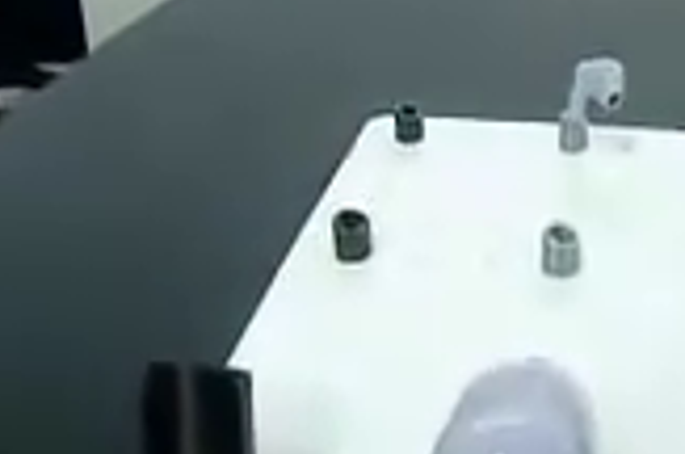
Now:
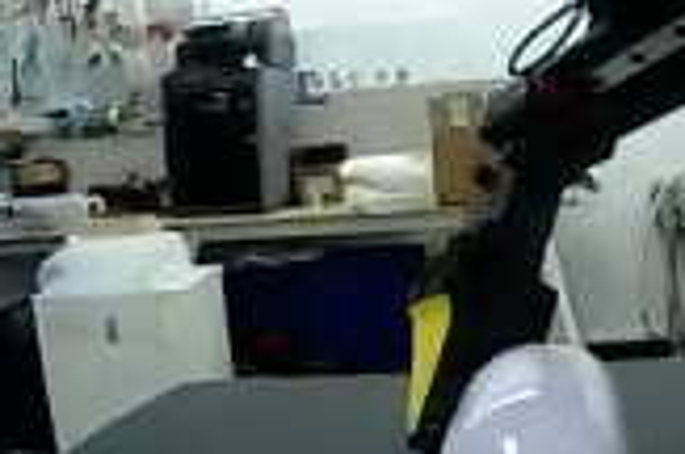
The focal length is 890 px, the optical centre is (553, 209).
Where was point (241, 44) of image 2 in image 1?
out of view
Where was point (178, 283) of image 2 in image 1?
out of view
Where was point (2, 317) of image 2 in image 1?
out of view
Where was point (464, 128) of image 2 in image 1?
out of view
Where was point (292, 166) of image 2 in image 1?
out of view
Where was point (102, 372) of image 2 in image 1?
out of view
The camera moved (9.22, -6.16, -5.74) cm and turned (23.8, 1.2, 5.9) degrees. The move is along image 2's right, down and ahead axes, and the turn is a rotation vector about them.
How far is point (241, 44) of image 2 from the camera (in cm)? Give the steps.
Match in image 1: out of view, so can't triangulate
Depth ≈ 274.5 cm
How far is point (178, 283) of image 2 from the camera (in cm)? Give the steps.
Match in image 1: out of view, so can't triangulate
Depth ≈ 217.1 cm
